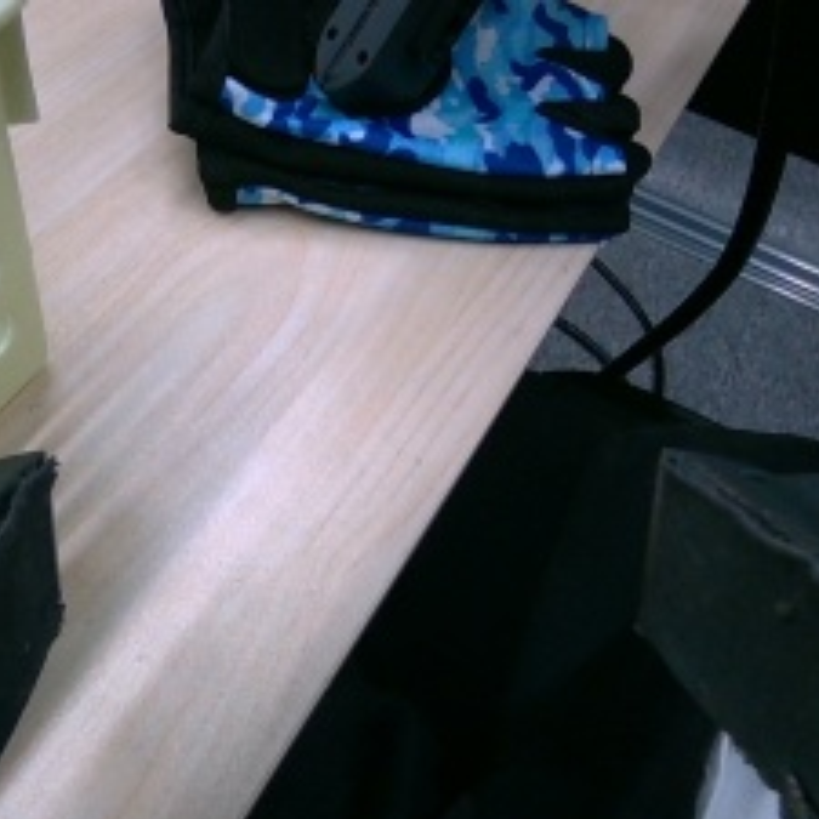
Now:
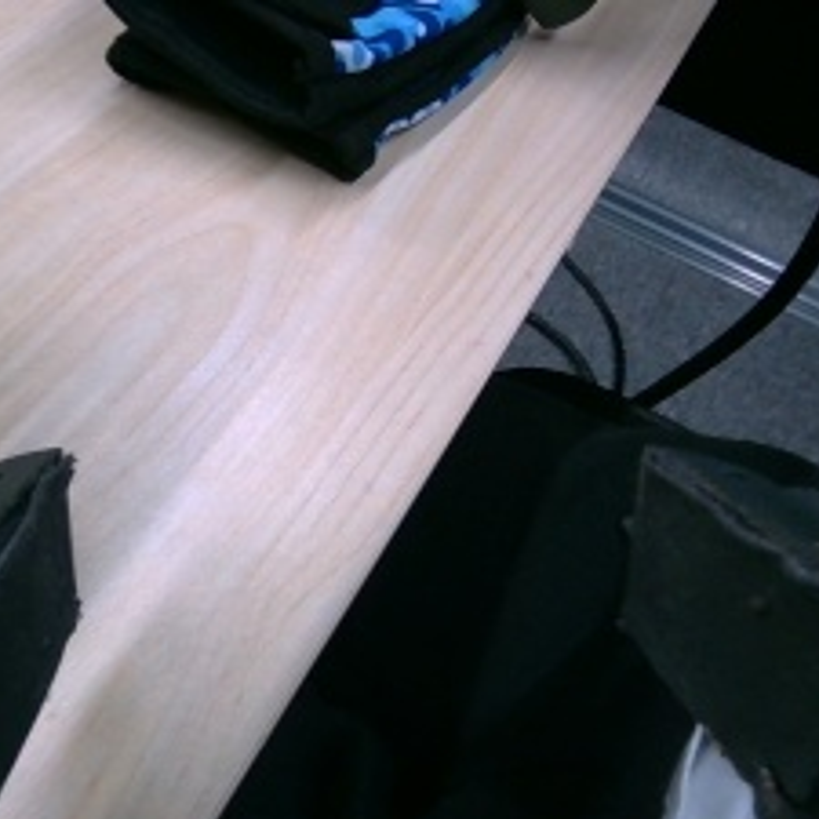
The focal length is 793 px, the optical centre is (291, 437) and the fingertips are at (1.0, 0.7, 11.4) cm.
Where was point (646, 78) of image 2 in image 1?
[666, 95]
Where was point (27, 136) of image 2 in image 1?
[101, 150]
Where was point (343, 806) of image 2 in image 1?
[391, 777]
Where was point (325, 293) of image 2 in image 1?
[376, 286]
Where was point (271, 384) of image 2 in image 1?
[327, 369]
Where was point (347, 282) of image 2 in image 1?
[395, 276]
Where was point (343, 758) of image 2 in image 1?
[390, 734]
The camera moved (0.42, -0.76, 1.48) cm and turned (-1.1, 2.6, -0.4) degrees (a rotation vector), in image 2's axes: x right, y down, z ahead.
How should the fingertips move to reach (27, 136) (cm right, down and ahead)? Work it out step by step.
Match in image 1: (101, 150)
Lens distortion: small
With the camera's turn undone = (101, 150) rotated by (1.1, -2.6, 0.4) degrees = (63, 128)
Shift in x = 63 - 27 = 36 px
Pixels from centre = 63 - 291 = -228 px
Depth = (focal length * move right - pixels from centre * move ahead) / shift = (793 * 0.42 - (-228) * 1.48) / 36 = (333.06 - (-337.44)) / 36 = 670.5 / 36 = 18.6 cm
Right of the camera = (x - centre x) * depth / focal length = (27 - 291) * 18.6 / 793 = -6.2 cm
Down from the camera = (y - centre y) * depth / focal length = (136 - 437) * 18.6 / 793 = -7.1 cm
From the fingertips = (right, down, depth) - fingertips = (-6.2, -7.1, 18.6) - (1.0, 0.7, 11.4) = (-7.2, -7.8, 7.2) cm
Would closing now pinch that exact spot? no
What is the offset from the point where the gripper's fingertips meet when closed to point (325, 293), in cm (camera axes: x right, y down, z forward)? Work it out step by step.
Match in image 1: (376, 286)
Lens distortion: small
With the camera's turn undone = (376, 286) rotated by (1.1, -2.6, 0.4) degrees = (341, 271)
Shift in y = 271 - 293 = -22 px
Pixels from centre = 271 - 437 = -166 px
Depth = (focal length * move down - pixels from centre * move ahead) / shift = (793 * (-0.76) - (-166) * 1.48) / (-22) = (-602.68 - (-245.68)) / (-22) = -357 / (-22) = 16.2 cm
Right of the camera = (x - centre x) * depth / focal length = (325 - 291) * 16.2 / 793 = 0.7 cm
Down from the camera = (y - centre y) * depth / focal length = (293 - 437) * 16.2 / 793 = -2.9 cm
From the fingertips = (right, down, depth) - fingertips = (0.7, -2.9, 16.2) - (1.0, 0.7, 11.4) = (-0.3, -3.6, 4.8) cm
Would closing now pinch that exact spot? no
